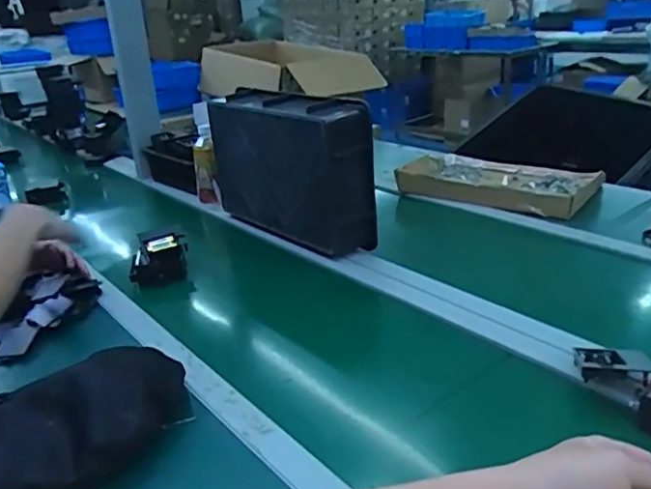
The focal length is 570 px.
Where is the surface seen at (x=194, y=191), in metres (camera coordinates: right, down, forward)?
(-0.332, -0.134, 1.456)

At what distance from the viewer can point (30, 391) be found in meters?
0.625

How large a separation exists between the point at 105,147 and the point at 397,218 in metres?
1.329

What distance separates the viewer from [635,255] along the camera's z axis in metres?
0.988

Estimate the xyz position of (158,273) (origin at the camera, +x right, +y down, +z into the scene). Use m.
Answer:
(-0.293, 0.050, 1.010)

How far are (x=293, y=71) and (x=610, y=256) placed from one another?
1.644m

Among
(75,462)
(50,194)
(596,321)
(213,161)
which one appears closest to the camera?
(75,462)

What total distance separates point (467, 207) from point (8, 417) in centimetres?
99.7

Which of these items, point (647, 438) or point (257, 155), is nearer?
point (647, 438)

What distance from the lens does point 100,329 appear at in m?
0.864

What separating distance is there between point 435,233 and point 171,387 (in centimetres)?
81.9

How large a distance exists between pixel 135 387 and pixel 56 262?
0.446m

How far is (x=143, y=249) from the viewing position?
1090 millimetres

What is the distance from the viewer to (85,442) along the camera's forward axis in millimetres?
566

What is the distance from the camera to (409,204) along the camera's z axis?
1369 millimetres

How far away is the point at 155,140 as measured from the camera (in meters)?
1.625

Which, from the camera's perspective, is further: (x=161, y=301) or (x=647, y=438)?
(x=161, y=301)

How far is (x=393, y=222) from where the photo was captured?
1.396 m

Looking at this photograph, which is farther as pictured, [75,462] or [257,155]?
[257,155]

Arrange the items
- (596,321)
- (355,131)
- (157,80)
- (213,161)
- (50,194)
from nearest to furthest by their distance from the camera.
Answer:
1. (355,131)
2. (596,321)
3. (213,161)
4. (50,194)
5. (157,80)

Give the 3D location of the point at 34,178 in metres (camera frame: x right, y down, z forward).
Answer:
(-1.082, -0.246, 2.129)

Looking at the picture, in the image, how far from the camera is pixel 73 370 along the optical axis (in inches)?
25.75

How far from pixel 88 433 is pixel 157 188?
3.840 ft
